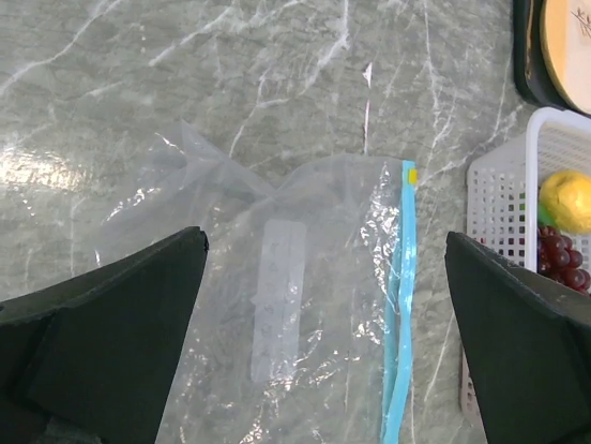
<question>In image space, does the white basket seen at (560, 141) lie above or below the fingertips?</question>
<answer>above</answer>
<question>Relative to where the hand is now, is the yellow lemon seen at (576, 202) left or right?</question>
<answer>right</answer>
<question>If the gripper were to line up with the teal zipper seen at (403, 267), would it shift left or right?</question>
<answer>right</answer>
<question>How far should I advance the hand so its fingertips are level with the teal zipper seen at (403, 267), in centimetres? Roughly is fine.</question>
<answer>12 cm</answer>
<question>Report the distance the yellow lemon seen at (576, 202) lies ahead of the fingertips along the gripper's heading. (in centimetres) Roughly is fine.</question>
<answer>22 cm</answer>
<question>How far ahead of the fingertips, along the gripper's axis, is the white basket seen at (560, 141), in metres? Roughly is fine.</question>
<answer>0.24 m</answer>
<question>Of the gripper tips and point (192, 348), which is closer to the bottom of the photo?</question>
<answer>point (192, 348)</answer>
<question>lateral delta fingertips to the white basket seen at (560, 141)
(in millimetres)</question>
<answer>right 233 mm</answer>
